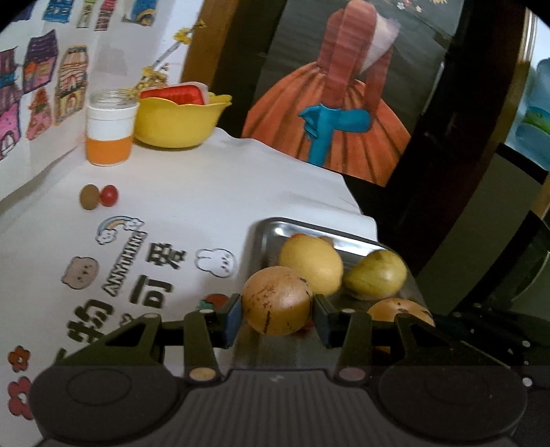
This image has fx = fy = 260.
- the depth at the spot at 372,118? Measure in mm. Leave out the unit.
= 781
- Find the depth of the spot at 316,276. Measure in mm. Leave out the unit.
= 211
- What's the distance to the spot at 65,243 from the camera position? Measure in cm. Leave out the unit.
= 18.6
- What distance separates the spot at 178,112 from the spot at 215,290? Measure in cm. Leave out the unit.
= 29.1
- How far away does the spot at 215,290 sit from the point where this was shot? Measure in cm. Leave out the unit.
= 21.6
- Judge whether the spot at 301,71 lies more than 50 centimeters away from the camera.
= Yes
